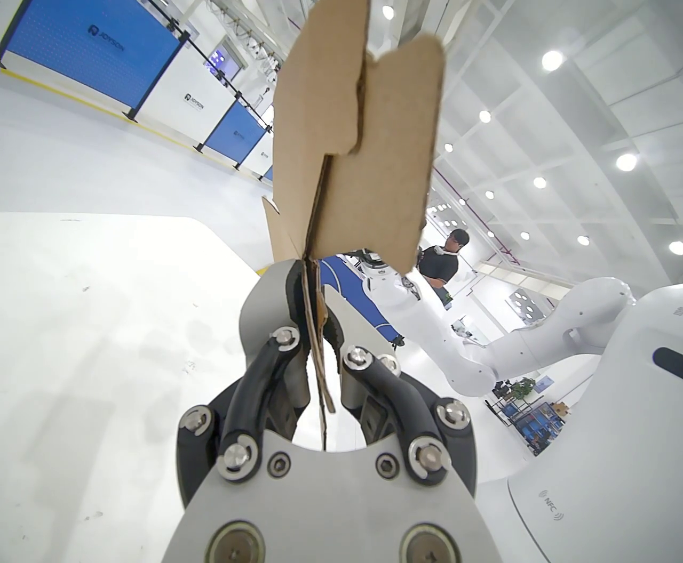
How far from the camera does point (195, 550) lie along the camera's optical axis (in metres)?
0.045

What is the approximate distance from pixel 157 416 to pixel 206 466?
0.288 m

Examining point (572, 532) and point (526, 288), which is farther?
point (526, 288)

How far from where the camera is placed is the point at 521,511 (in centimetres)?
30.5

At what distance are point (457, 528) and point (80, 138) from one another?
2.821 metres

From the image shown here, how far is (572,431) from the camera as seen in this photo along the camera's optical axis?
327 millimetres

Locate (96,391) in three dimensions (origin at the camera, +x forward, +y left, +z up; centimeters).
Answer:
(24.6, 24.2, -10.5)

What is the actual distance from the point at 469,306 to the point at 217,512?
22.790 ft

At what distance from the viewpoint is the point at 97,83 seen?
2.176 m

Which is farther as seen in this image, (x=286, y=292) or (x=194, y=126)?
(x=194, y=126)

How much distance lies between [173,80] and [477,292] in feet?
22.480

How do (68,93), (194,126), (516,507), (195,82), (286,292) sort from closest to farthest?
(286,292) → (516,507) → (68,93) → (195,82) → (194,126)

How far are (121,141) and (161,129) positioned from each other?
3.561 feet

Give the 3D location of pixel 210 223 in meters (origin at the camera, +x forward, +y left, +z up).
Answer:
(2.431, 1.176, 0.623)

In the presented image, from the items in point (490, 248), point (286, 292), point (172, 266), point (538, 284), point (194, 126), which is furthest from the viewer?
point (490, 248)

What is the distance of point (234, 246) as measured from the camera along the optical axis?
2463 mm

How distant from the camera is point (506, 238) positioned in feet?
19.809

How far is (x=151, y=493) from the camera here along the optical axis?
22.0 centimetres

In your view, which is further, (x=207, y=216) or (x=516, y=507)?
(x=207, y=216)

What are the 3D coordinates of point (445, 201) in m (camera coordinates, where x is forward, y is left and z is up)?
(6.339, -2.827, 2.174)

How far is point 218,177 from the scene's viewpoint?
3612 millimetres

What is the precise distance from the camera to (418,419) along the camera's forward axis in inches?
2.64

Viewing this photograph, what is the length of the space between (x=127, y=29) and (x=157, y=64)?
0.423 meters
